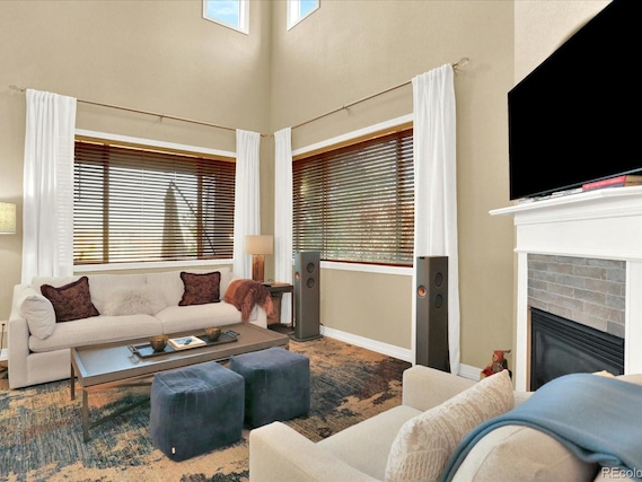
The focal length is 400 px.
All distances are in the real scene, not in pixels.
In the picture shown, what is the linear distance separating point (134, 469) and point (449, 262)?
8.99ft

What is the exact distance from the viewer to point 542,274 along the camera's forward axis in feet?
8.31

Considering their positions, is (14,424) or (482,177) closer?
(14,424)

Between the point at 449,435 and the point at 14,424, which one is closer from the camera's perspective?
the point at 449,435

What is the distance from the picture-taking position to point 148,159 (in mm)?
4897

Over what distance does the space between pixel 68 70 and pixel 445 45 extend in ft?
13.0

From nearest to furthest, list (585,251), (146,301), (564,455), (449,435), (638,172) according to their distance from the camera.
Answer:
(564,455), (449,435), (638,172), (585,251), (146,301)

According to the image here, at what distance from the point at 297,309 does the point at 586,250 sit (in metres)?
3.21

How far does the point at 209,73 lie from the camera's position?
529cm

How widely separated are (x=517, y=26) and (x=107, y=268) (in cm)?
466

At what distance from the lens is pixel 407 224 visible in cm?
409

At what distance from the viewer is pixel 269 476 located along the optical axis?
1.25 metres

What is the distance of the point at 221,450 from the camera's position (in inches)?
88.3

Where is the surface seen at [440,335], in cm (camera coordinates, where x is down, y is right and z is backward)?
(80, 101, -336)

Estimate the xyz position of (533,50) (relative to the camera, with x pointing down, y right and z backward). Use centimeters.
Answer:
(-130, 144, -272)

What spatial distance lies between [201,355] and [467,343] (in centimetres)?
228

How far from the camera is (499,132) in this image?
3.26 meters

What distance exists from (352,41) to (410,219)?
2222 mm

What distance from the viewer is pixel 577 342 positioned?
2.20m

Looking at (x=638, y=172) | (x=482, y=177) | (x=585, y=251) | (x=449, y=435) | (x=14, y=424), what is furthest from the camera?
(x=482, y=177)

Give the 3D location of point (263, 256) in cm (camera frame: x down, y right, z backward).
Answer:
(21, -77, -528)

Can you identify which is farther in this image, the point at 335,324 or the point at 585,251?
the point at 335,324

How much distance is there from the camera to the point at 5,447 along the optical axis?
2.25 m
